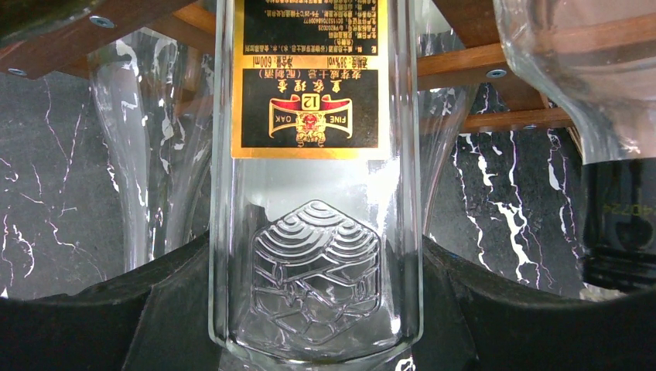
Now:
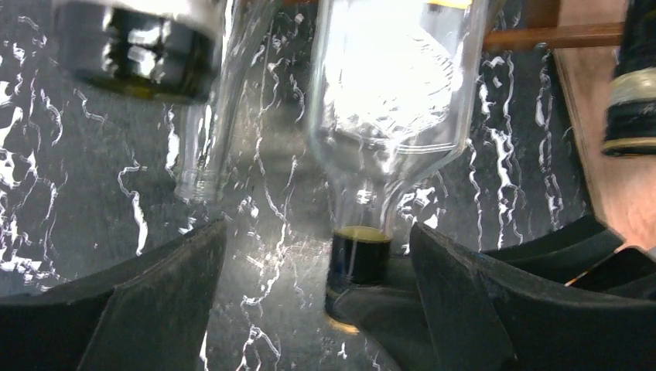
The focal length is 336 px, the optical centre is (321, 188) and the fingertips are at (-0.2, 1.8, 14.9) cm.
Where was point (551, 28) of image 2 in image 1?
[536, 112]
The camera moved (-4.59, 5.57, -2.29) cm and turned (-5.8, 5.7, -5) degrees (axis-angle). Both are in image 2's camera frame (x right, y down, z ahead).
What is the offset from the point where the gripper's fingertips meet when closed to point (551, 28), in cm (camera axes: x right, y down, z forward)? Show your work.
Match in image 1: (536, 112)
Lens distortion: small
With the camera's turn undone = (536, 112) rotated by (5.8, -5.7, 5) degrees = (503, 98)
Shift in y = 98 - 28 = 70 px
Pixels from centre = 98 - 188 = -90 px
Depth = (focal length × move down - pixels from centre × move ahead) / shift = (336 × 5.57 - (-90) × (-2.29)) / 70 = (1871.52 - 206.1) / 70 = 1665.42 / 70 = 23.8 cm
Right of the camera ≈ 16.6 cm
Down from the camera ≈ -11.5 cm
From the fingertips = (right, down, depth) - fingertips = (16.6, -11.5, 23.8) - (-0.2, 1.8, 14.9) = (16.8, -13.3, 8.9) cm
Would the fingertips close on that exact spot? no
